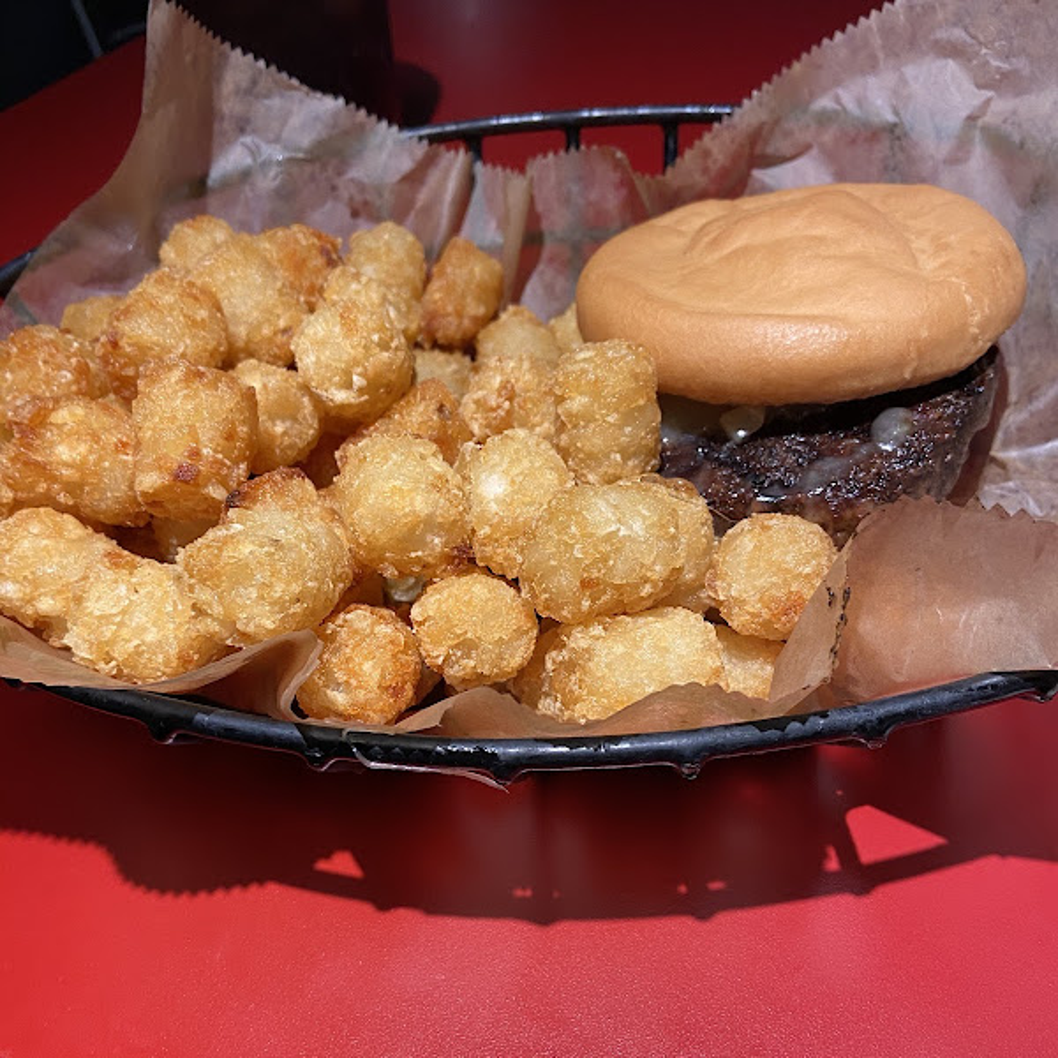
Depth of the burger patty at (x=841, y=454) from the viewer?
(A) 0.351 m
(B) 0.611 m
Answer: A
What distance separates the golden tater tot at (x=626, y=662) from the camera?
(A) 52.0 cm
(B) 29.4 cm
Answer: B
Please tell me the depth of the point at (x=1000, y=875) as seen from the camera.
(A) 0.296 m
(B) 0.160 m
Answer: A
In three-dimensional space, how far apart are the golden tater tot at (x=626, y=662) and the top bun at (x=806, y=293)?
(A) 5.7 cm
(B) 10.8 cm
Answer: B
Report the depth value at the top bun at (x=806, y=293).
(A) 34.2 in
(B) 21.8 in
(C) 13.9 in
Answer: C
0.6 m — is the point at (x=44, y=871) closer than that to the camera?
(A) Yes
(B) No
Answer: A
